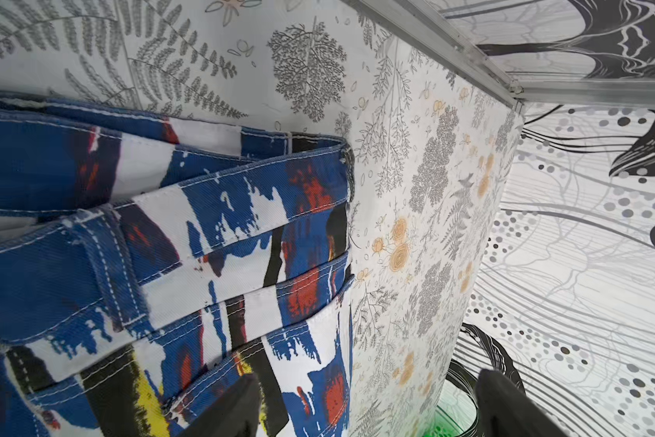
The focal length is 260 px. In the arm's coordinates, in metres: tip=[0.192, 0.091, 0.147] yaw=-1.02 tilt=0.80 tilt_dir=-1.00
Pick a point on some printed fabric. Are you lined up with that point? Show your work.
Printed fabric: at (189, 260)
Spot straight below the gripper: (241, 263)
Gap right in the picture: about -0.024 m
Gap up in the picture: about 0.012 m
Picture right, in the arm's axes = (cos(yaw), sin(yaw)) = (cos(-1.02), sin(-1.02)) = (0.523, -0.852)
Picture up, in the arm's axes = (-sin(yaw), cos(yaw)) = (0.852, 0.523)
Move = gap right * picture right + gap up * picture up = -0.024 * (0.523, -0.852) + 0.012 * (0.852, 0.523) = (-0.002, 0.027) m
New position = tip + move = (0.192, 0.091) + (-0.002, 0.027) = (0.190, 0.118) m
Length of the move = sqrt((-0.002)^2 + 0.027^2) = 0.027 m
Lined up (within 0.02 m)? 0.027 >= 0.02, so no
